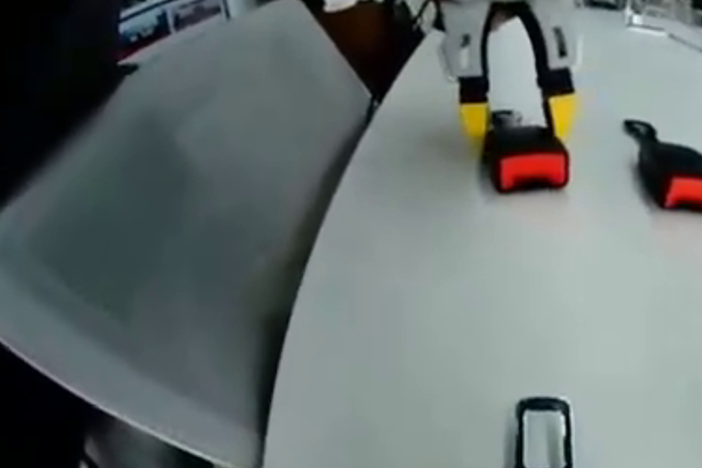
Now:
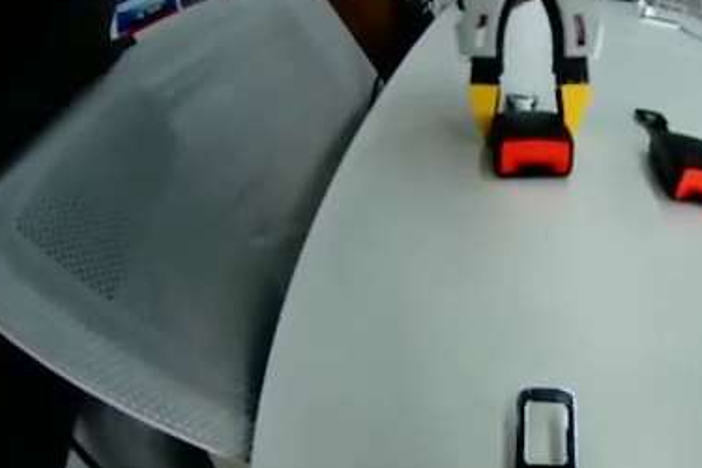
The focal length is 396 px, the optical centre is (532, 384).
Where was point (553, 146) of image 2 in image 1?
[549, 160]
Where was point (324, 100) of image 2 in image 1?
[321, 120]
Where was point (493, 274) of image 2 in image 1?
[489, 288]
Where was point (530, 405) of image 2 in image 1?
[528, 413]
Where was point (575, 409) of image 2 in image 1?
[572, 416]
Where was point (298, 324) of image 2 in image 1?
[303, 341]
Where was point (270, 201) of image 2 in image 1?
[272, 222]
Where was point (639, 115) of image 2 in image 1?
[628, 126]
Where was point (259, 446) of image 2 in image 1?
[269, 461]
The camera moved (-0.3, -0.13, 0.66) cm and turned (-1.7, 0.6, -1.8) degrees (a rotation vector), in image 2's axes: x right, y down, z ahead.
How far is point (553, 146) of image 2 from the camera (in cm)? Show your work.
Match in image 1: (549, 160)
Lens distortion: too large to triangulate
Estimated depth ~ 20.9 cm
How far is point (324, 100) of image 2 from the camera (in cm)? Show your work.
Match in image 1: (321, 120)
Lens distortion: too large to triangulate
Estimated depth ~ 25.2 cm
